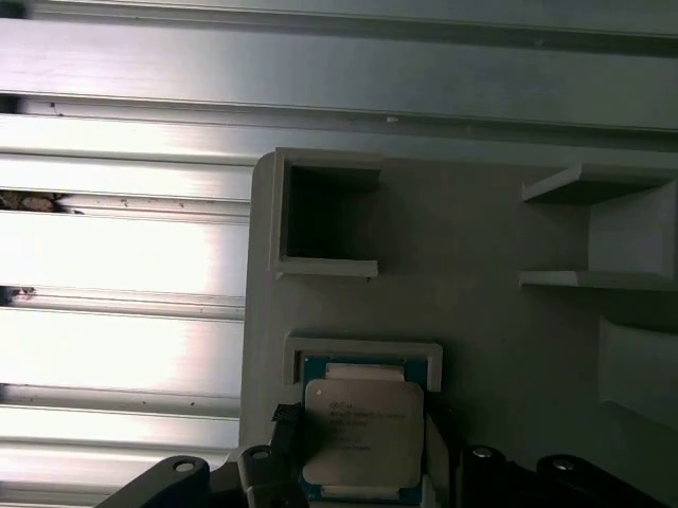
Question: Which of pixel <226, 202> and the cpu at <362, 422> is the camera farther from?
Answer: pixel <226, 202>

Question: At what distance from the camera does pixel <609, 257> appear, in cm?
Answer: 15.1 cm

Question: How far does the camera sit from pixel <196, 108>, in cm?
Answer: 17.1 cm

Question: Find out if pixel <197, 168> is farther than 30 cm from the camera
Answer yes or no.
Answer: no

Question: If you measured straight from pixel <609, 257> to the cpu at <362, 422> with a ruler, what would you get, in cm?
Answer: 10.8 cm

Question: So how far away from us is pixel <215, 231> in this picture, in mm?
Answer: 170 mm

